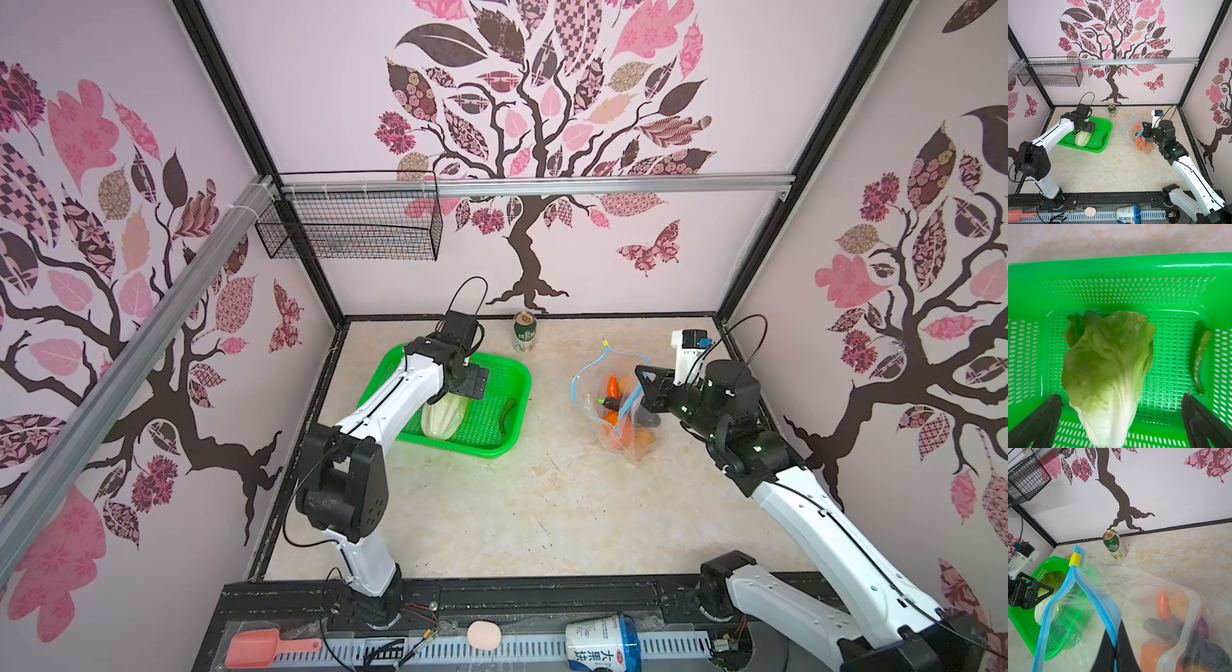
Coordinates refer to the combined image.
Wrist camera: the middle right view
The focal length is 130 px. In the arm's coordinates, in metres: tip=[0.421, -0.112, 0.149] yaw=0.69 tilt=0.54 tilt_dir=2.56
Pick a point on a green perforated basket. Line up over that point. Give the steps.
Green perforated basket: pixel (1132, 266)
Where the gripper would land: (1124, 385)
Error right in the picture: about 0.009 m
Error up in the picture: about 0.120 m
Picture right, in the arm's axes = (cos(yaw), sin(yaw)) = (cos(0.69), sin(0.69)) = (0.771, 0.637)
Picture up, in the arm's axes = (-sin(yaw), cos(yaw)) = (-0.637, 0.771)
Move = error right * picture right + error up * picture up = 0.009 * (0.771, 0.637) + 0.120 * (-0.637, 0.771) = (-0.070, 0.098) m
Goal = tip + move = (0.421, -0.112) + (-0.070, 0.098) = (0.351, -0.014) m
Distance to move = sqrt((-0.070)^2 + 0.098^2) = 0.120 m
Already lined up (within 0.02 m)? 0.120 >= 0.02, so no
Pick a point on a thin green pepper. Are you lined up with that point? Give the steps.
Thin green pepper: pixel (1200, 360)
Where the gripper would land: (1124, 385)
Error right in the picture: about 0.110 m
Error up in the picture: about 0.012 m
Picture right, in the arm's axes = (cos(yaw), sin(yaw)) = (cos(0.69), sin(0.69)) = (0.771, 0.637)
Picture up, in the arm's axes = (-sin(yaw), cos(yaw)) = (-0.637, 0.771)
Move = error right * picture right + error up * picture up = 0.110 * (0.771, 0.637) + 0.012 * (-0.637, 0.771) = (0.077, 0.079) m
Goal = tip + move = (0.421, -0.112) + (0.077, 0.079) = (0.498, -0.033) m
Distance to move = sqrt(0.077^2 + 0.079^2) = 0.110 m
Lined up (within 0.02 m)? 0.110 >= 0.02, so no
